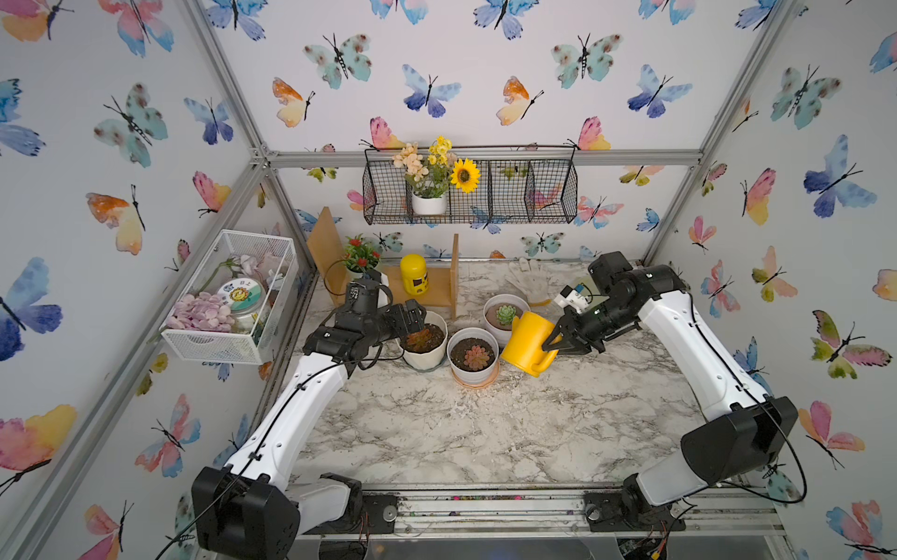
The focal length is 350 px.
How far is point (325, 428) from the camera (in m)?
0.87
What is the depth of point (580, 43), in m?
0.78
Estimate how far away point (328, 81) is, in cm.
82.7
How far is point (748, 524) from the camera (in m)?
0.74
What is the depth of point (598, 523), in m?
0.74
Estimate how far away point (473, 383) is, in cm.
92.9
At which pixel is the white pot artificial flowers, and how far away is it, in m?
(430, 174), 0.877 m
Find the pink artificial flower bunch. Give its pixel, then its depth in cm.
(195, 311), 59.5 cm
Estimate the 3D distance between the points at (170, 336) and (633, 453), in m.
0.98
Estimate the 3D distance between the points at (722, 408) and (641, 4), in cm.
79.2
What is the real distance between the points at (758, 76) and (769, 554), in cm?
101.9
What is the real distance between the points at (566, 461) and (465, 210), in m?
0.77
